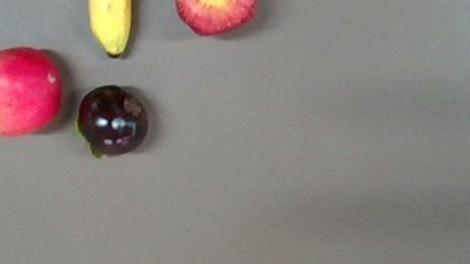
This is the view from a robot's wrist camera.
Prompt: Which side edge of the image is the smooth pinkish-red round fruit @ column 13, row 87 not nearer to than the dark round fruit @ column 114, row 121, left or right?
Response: right

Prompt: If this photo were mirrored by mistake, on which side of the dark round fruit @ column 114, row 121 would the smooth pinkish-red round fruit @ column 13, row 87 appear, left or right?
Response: right

